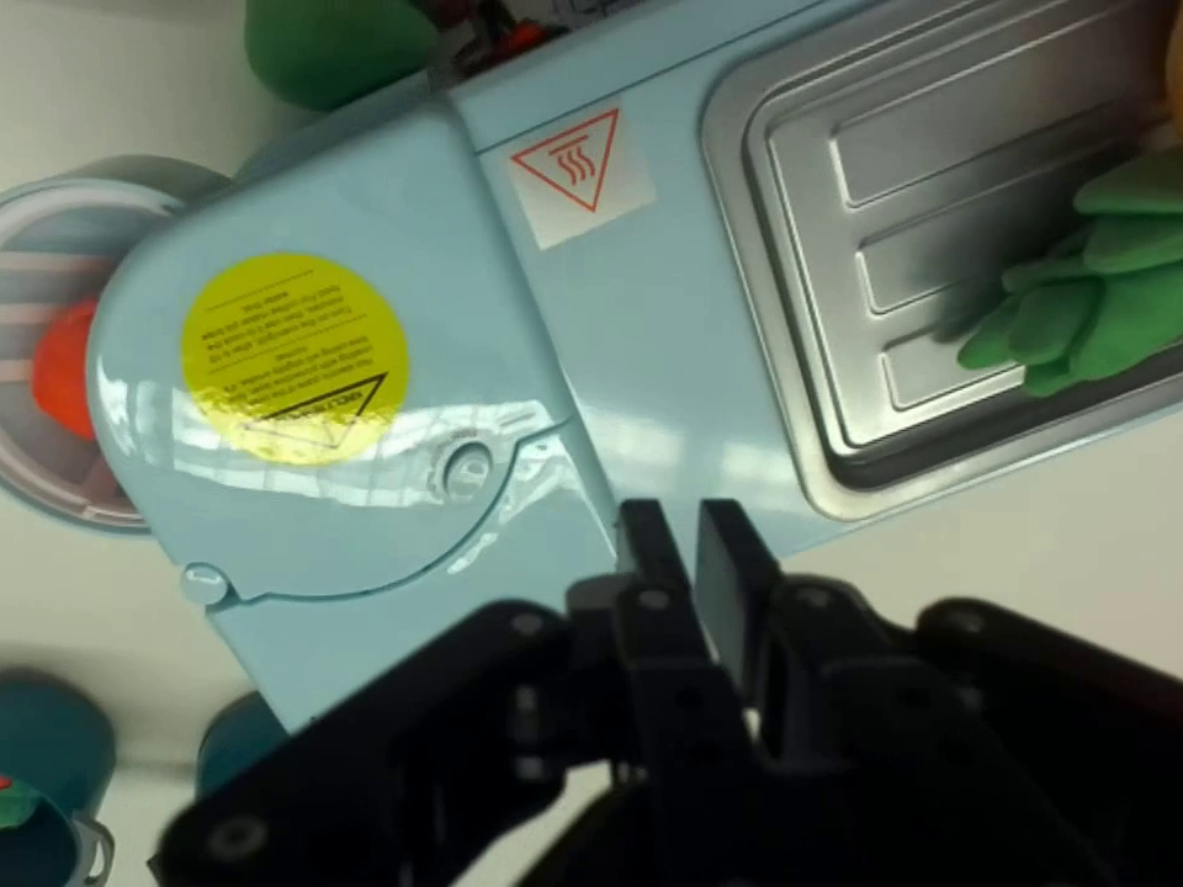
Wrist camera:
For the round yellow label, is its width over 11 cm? no
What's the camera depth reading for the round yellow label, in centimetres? Roughly 25.8 cm.
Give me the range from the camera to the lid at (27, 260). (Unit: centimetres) It's about 27.4 cm away.
